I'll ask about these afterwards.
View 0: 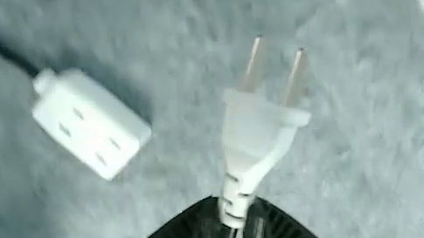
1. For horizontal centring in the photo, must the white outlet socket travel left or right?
Right.
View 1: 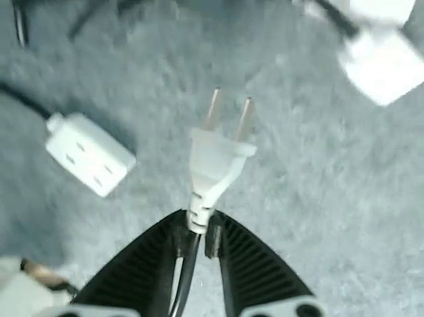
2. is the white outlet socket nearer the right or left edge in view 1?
Left.
